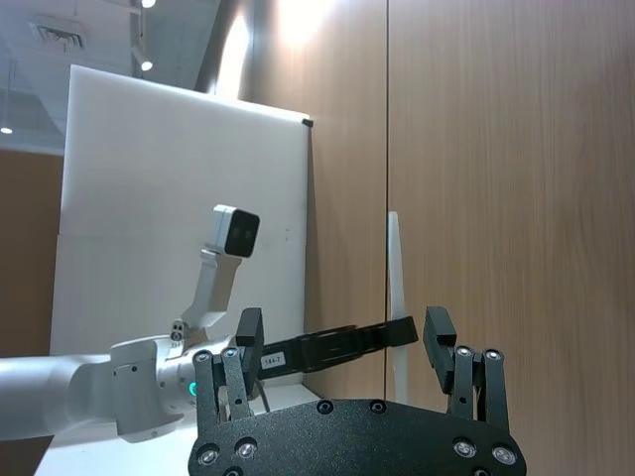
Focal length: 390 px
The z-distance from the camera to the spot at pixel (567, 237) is 11 inches.
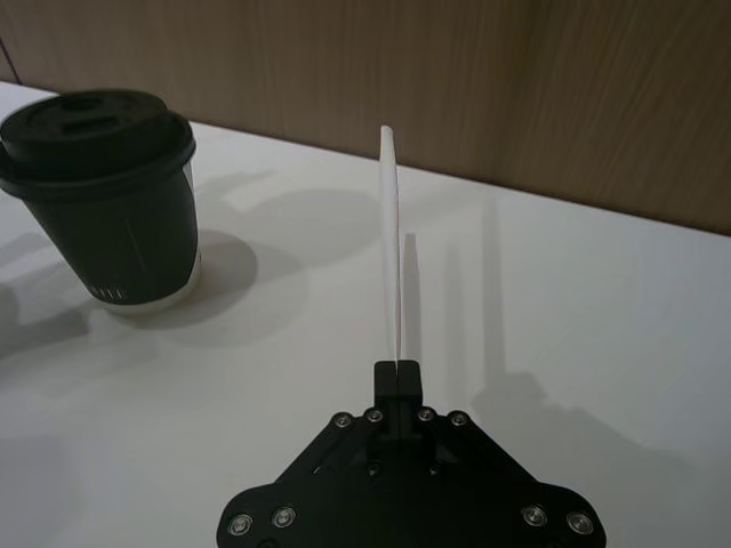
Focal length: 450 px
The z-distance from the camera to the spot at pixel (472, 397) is 8 inches.
